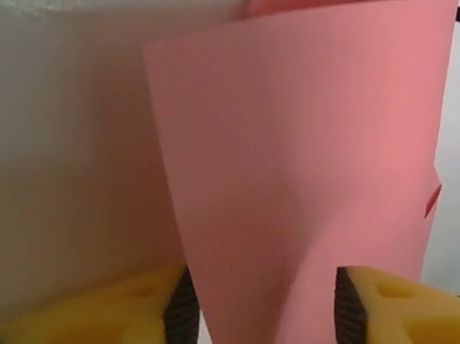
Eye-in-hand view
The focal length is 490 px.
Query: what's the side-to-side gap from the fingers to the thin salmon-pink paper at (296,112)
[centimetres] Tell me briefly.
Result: Just about 0.6 centimetres to the right.
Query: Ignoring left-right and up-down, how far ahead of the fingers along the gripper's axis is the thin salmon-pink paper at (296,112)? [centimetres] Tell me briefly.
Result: Roughly 1.6 centimetres.
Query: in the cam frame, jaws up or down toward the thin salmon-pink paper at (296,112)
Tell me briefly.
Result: In the picture, up.
